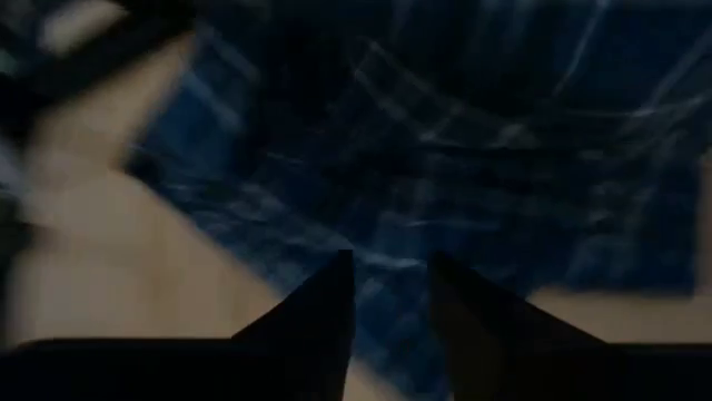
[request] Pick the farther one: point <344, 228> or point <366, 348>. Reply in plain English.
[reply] Point <344, 228> is deeper.
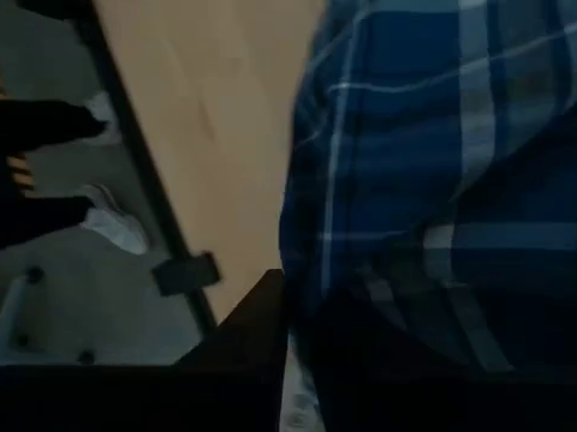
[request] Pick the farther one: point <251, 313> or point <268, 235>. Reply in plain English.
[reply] Point <268, 235> is deeper.
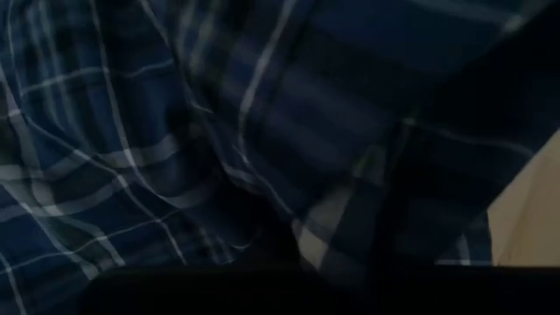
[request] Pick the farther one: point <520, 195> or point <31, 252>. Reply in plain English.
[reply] Point <520, 195> is deeper.
